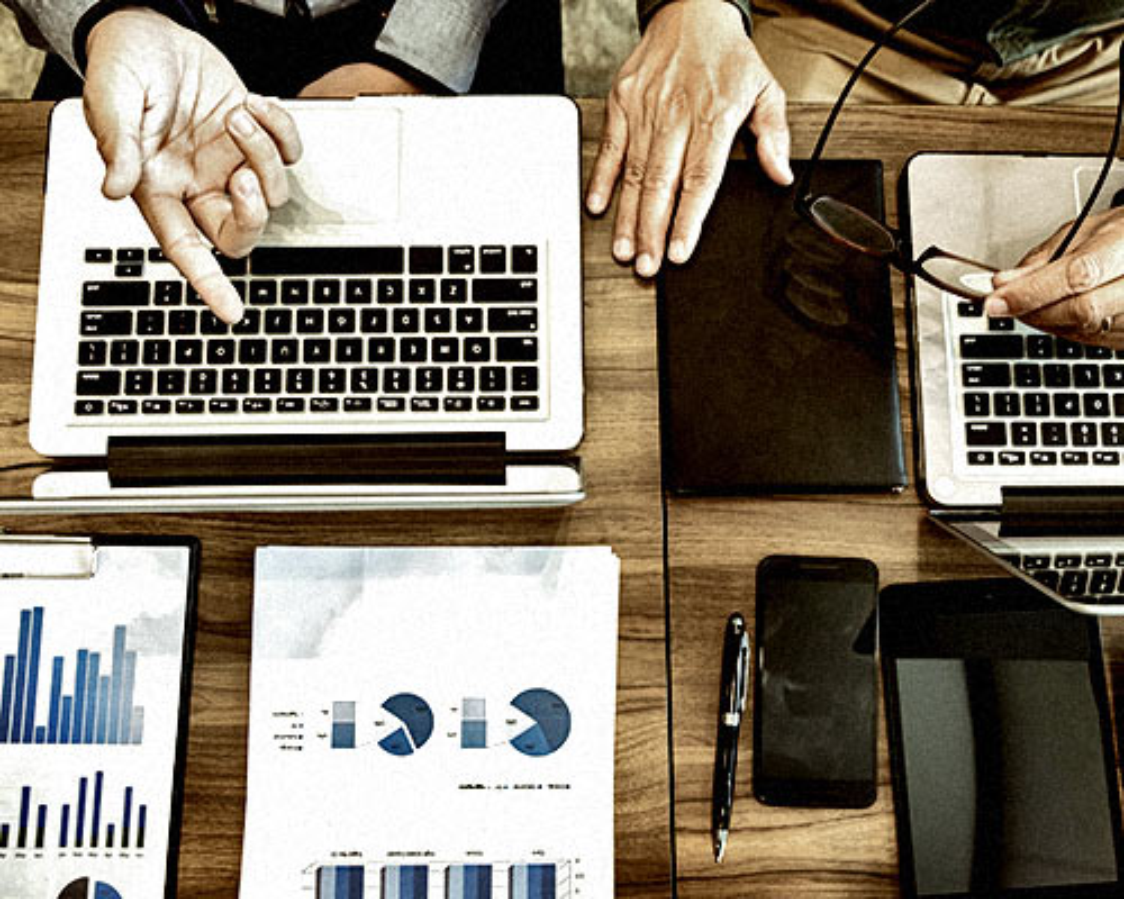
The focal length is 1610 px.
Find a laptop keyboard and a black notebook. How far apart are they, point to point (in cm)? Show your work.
Laptop keyboard: pixel (318, 336), depth: about 95.4 cm
Black notebook: pixel (778, 347), depth: about 97.2 cm
Gap across the image: about 27.6 cm
Depth gap = 97.2 - 95.4 = 1.8 cm
Distance = sqrt(gap across the image^2 + depth gap^2) = sqrt(27.6^2 + 1.8^2) = 27.7 cm
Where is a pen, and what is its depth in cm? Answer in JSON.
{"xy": [729, 727], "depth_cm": 94.3}
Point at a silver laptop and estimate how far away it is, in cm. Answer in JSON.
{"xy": [331, 322], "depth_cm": 95.5}
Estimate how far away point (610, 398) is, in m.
0.985
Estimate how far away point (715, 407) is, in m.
0.966
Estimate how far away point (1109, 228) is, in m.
0.961
